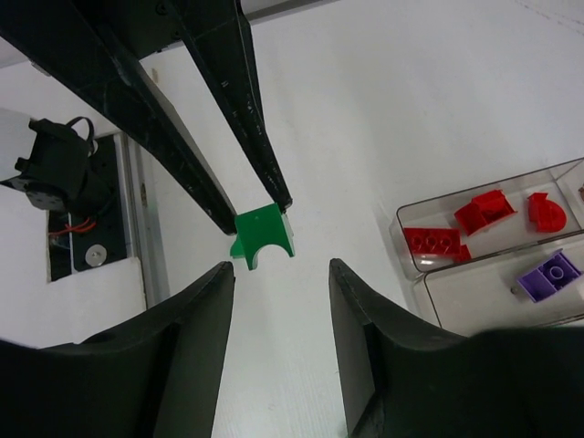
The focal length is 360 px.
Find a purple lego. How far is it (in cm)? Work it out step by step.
Location: (557, 273)
Endpoints: (540, 264), (558, 290)
Size in pixels = sqrt((558 - 540)^2 + (290 - 264)^2) = 32 px
Actual size: about 3.1 cm
Depth = focal length * actual size / size in pixels = 360 * 3.1 / 32 = 34.9 cm
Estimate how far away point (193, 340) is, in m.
0.091
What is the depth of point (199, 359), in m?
0.096
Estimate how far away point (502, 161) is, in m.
0.470
